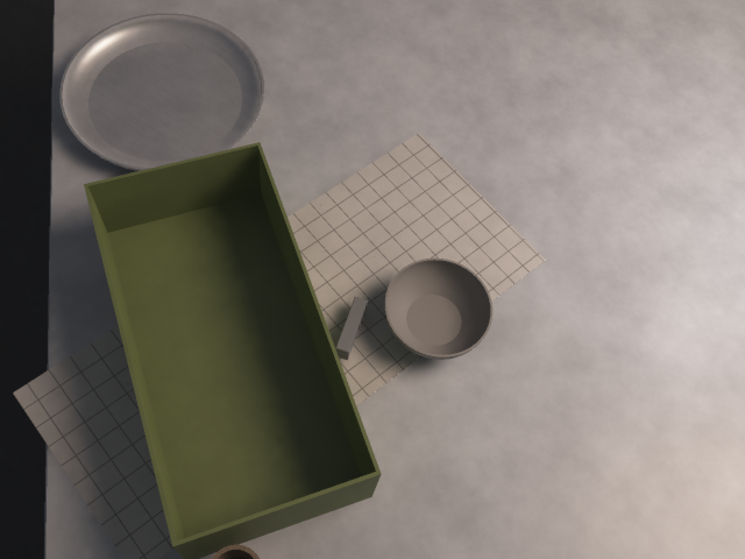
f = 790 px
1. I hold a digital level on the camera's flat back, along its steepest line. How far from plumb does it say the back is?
63 degrees
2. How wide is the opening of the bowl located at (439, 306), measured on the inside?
114 millimetres
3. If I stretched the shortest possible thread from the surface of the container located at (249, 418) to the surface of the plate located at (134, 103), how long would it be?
43 millimetres
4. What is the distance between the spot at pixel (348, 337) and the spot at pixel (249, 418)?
136 millimetres
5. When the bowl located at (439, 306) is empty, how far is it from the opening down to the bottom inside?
37 millimetres
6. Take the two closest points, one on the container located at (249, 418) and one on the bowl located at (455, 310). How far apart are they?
74 millimetres
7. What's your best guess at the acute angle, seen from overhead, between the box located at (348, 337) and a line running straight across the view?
72 degrees
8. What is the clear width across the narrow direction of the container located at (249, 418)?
184 millimetres
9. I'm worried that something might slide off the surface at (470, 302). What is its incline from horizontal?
45 degrees
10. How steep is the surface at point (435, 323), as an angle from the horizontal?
0 degrees
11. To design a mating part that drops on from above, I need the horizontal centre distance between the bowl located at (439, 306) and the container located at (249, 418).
232 millimetres
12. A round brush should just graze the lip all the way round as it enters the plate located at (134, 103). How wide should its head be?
244 millimetres
